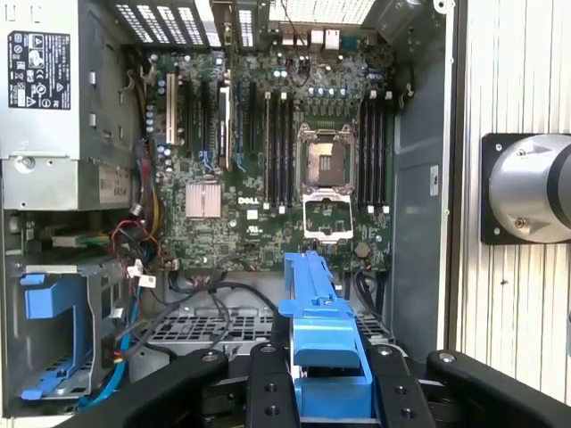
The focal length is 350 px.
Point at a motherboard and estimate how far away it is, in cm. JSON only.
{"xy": [272, 142], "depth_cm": 46.3}
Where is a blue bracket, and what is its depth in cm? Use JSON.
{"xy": [64, 294], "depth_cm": 33.7}
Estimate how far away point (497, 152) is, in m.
0.51
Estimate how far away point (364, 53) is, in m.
0.47
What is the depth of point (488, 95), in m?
0.51
